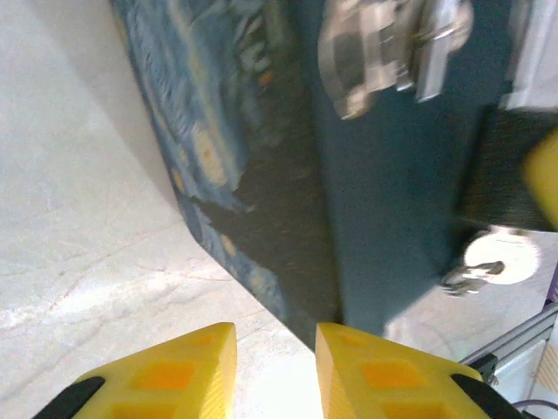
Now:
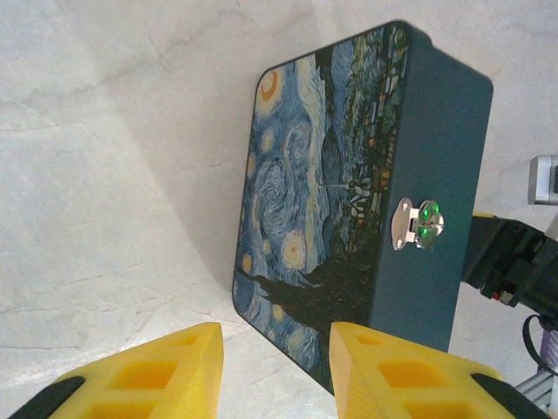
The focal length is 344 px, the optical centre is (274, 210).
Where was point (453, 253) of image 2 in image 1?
moved
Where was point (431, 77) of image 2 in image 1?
out of view
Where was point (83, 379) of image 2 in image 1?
on the gripper
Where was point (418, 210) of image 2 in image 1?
moved
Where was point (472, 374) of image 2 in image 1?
on the gripper
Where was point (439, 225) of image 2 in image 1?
moved
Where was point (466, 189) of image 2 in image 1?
moved
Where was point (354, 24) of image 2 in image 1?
out of view
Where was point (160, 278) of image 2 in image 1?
[88, 229]
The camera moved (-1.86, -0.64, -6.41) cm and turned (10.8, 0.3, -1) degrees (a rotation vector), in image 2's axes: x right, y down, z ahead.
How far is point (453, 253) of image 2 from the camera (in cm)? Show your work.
Match in image 1: it moved, so can't triangulate
Estimated depth ≈ 17.8 cm
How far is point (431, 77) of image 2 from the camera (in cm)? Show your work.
Match in image 1: out of view, so can't triangulate
Estimated depth ≈ 14.8 cm
